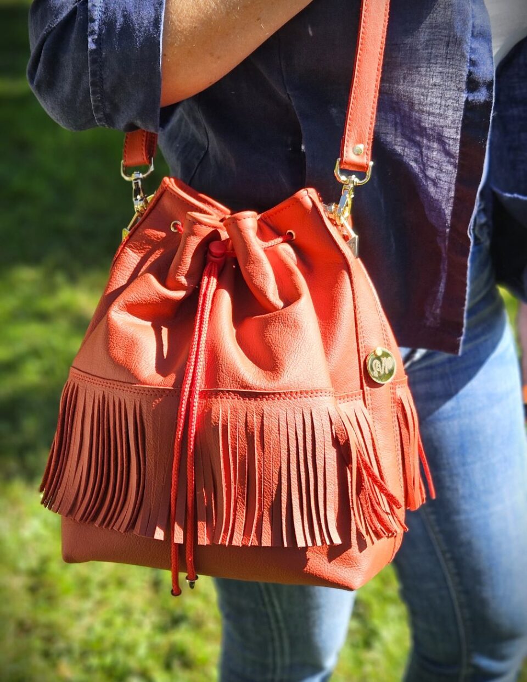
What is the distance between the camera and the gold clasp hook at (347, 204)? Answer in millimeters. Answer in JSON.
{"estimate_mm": 876}
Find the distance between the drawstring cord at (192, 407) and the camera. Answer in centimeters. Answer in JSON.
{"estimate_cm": 83.5}
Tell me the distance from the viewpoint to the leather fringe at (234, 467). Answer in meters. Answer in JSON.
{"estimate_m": 0.839}
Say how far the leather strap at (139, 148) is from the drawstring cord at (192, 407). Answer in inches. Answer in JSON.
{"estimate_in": 9.1}
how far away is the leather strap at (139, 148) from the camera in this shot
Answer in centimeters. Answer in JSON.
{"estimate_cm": 92.4}
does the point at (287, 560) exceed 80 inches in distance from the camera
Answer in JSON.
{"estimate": false}
